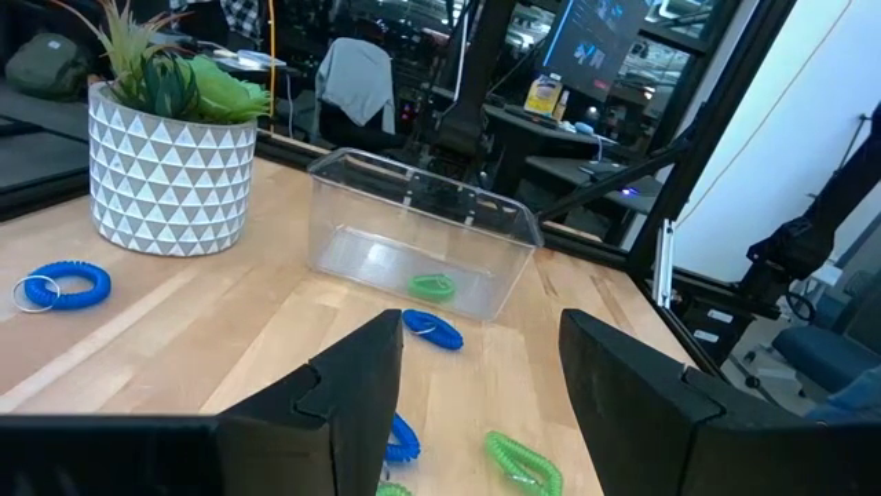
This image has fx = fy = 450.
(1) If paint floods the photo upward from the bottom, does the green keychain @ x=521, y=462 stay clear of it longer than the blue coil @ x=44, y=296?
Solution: no
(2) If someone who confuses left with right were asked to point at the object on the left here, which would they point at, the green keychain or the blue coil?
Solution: the green keychain
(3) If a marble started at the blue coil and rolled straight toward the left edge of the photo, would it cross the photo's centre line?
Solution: no
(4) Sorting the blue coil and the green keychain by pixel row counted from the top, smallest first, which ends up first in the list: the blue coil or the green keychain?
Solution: the blue coil
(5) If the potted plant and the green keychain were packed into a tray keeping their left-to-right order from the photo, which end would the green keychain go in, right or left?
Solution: right
